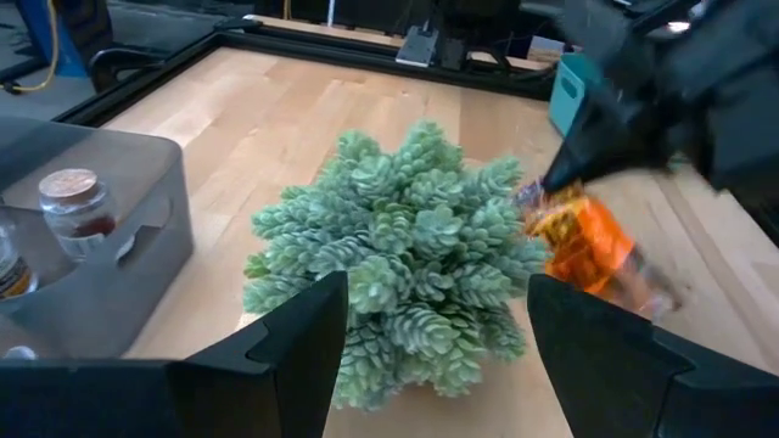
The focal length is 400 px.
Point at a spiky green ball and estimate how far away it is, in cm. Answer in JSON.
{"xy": [402, 219], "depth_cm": 16.0}
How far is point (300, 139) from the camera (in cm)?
44.2
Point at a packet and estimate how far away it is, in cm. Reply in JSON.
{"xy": [599, 262], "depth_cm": 23.6}
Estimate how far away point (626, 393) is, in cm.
6.6
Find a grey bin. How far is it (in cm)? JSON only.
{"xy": [79, 318], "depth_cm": 20.0}
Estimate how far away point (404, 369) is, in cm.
16.9
